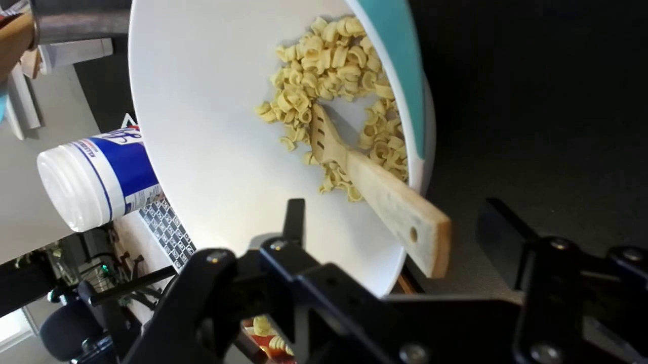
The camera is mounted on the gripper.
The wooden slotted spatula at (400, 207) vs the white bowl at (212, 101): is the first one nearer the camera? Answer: Yes
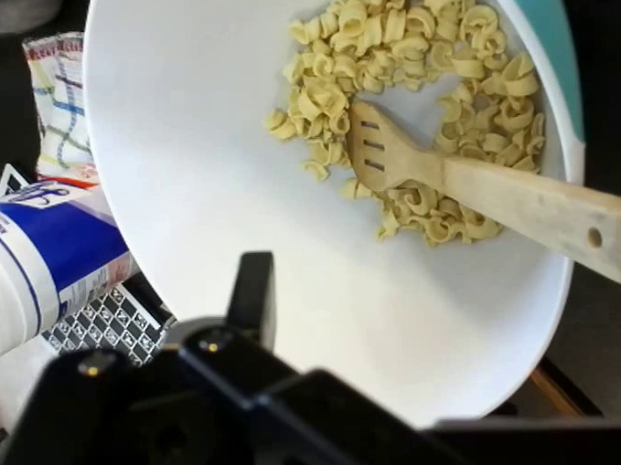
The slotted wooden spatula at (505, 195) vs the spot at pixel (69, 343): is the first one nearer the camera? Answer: Yes
